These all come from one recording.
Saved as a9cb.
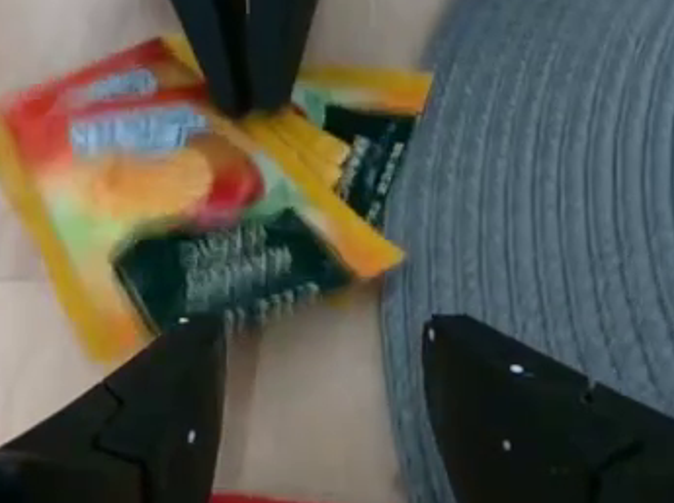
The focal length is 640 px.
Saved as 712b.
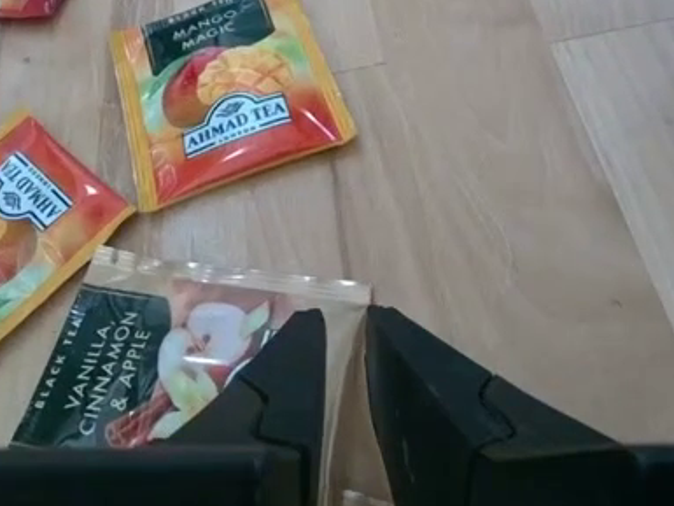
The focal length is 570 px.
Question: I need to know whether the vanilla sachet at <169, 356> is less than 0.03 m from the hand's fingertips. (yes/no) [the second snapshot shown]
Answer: no

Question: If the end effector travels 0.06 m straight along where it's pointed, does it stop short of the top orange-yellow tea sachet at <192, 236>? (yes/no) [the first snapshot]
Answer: no

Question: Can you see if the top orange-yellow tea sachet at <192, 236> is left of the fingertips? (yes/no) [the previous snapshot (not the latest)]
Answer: yes

